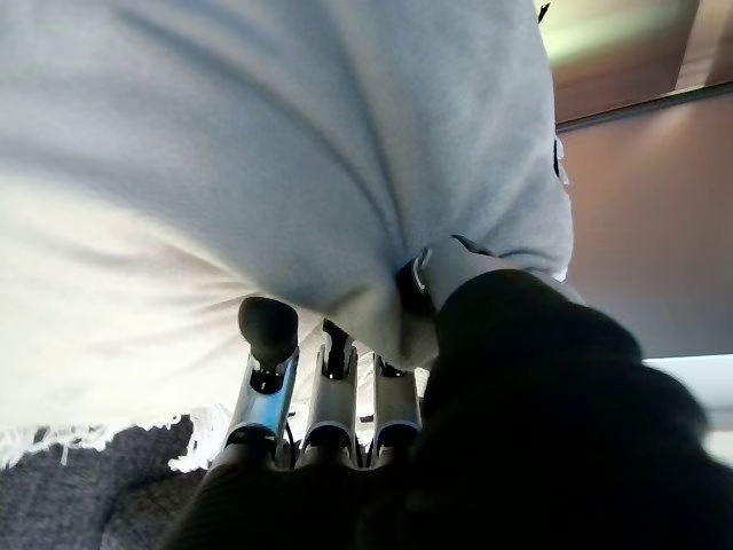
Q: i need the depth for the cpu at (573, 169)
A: I don't see any cpu in this image.
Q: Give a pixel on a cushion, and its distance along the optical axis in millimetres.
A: (228, 150), 82 millimetres
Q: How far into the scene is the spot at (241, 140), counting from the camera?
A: 82 millimetres.
